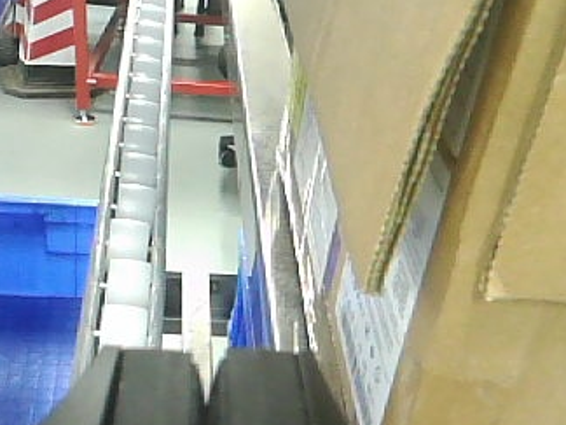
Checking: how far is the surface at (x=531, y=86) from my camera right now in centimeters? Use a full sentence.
From the viewpoint of this photo, the surface at (x=531, y=86) is 18.1cm away.
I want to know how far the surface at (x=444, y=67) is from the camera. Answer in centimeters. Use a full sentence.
From the viewpoint of this photo, the surface at (x=444, y=67) is 18.8cm away.
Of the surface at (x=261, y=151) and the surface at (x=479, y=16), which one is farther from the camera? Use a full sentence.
Of the surface at (x=479, y=16) and the surface at (x=261, y=151), the more distant from the viewpoint is the surface at (x=261, y=151).
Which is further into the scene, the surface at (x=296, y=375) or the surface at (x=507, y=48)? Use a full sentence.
Of the surface at (x=296, y=375) and the surface at (x=507, y=48), the camera is farther from the surface at (x=507, y=48).
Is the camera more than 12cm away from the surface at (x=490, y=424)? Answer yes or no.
Yes.
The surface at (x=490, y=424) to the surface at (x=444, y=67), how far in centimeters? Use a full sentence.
The distance of the surface at (x=490, y=424) from the surface at (x=444, y=67) is about 9.6cm.
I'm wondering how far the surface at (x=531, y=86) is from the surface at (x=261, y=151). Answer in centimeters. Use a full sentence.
distance from the surface at (x=261, y=151) to the surface at (x=531, y=86) is roughly 32.8cm
